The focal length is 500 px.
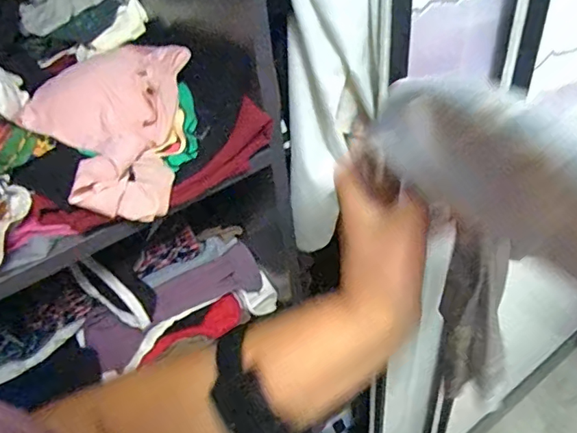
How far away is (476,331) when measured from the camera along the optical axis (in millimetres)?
484

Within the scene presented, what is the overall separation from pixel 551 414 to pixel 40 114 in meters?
1.586

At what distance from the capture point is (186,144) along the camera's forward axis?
48.0 cm

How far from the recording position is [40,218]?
422 millimetres

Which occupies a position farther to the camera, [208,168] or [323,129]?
[323,129]

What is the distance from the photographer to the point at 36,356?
0.674 metres

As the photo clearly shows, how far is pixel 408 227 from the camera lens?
11.95 inches

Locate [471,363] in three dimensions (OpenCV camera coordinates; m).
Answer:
(0.187, 0.150, 0.511)

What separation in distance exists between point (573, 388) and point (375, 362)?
149.2cm

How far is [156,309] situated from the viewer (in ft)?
2.045

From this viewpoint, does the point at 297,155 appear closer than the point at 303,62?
No

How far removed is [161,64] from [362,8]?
0.206 meters

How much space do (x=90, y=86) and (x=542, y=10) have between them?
1.523 ft

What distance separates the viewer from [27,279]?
425mm

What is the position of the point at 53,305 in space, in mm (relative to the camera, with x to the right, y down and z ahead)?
(-293, 111, 625)

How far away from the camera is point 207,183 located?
0.473m

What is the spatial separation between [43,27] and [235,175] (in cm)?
30.8

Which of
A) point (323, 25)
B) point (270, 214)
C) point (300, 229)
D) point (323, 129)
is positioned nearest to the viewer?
point (323, 25)

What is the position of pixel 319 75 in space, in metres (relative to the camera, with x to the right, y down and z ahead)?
(0.033, -0.151, 0.534)

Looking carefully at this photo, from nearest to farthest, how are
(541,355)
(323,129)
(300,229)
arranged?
(323,129), (300,229), (541,355)

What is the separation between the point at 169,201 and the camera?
1.464 feet

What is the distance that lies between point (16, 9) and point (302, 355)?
1.722 ft

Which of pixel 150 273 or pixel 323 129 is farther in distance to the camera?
pixel 150 273
